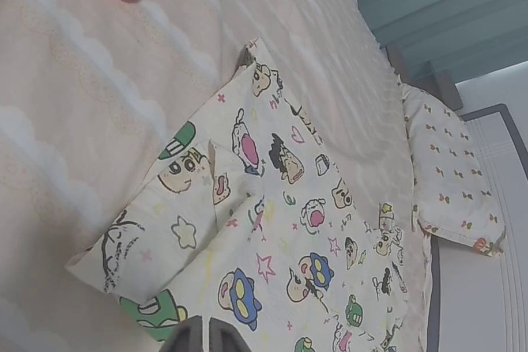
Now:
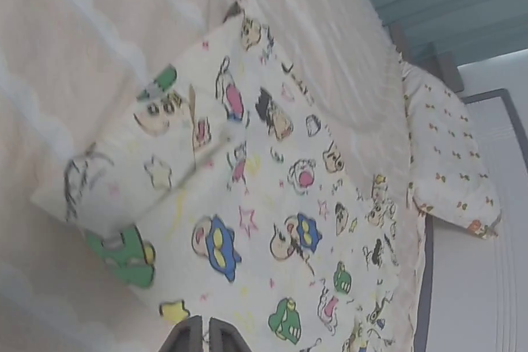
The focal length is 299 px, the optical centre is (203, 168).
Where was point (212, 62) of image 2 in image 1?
[228, 115]
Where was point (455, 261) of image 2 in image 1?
[462, 281]
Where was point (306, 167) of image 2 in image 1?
[316, 206]
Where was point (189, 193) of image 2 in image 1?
[216, 254]
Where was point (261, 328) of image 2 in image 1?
out of view
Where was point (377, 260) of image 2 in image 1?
[386, 289]
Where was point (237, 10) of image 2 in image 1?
[248, 58]
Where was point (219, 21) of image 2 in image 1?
[232, 71]
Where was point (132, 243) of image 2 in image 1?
[166, 307]
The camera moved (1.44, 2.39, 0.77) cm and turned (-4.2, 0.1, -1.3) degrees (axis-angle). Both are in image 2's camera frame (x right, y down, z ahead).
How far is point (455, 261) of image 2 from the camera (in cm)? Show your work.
In image 1: (462, 281)
Lens distortion: too large to triangulate
Estimated depth ≈ 78.7 cm
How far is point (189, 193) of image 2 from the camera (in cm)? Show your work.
In image 1: (216, 254)
Lens distortion: small
Without the rotation = (216, 254) rotated by (4.2, -0.1, 1.3) degrees = (214, 231)
Disparity in y = 231 − 193 = 38 px
Pixels from centre = 231 − 168 = 63 px
Depth = (focal length × move down − pixels from centre × move ahead) / disparity = (299 × 2.39 − 63 × 0.77) / 38 = (714.61 − 48.51) / 38 = 666.1 / 38 = 17.5 cm
